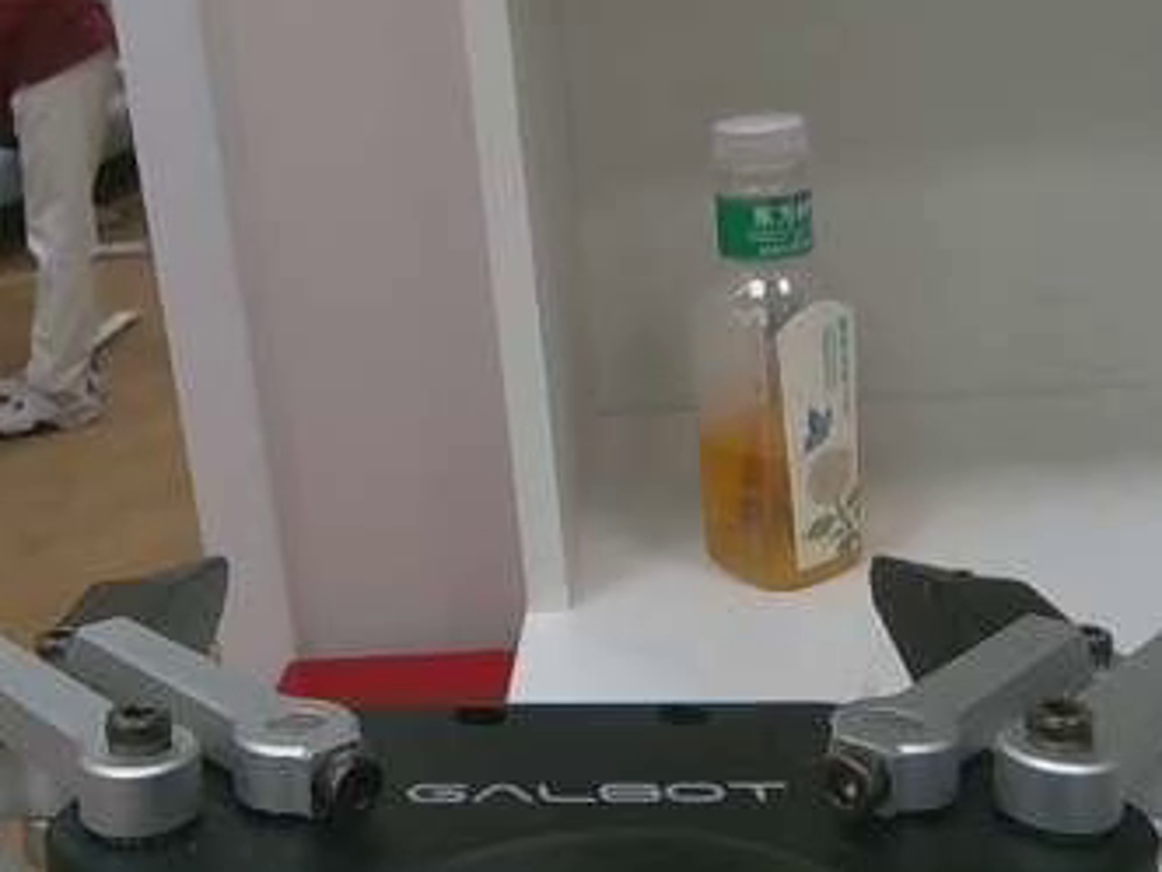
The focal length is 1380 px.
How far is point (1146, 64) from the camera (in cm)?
73.7
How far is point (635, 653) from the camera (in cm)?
56.6
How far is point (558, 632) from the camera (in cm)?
59.1
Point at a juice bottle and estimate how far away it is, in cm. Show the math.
Pixel: (775, 351)
Opposite edges: (767, 116), (784, 585)
Size in the image = sqrt((784 - 767)^2 + (585 - 116)^2) = 469 px
True size: about 20.3 cm
Distance from the camera = focal length * true size / size in the image = 1380 * 20.3 / 469 = 59.7 cm
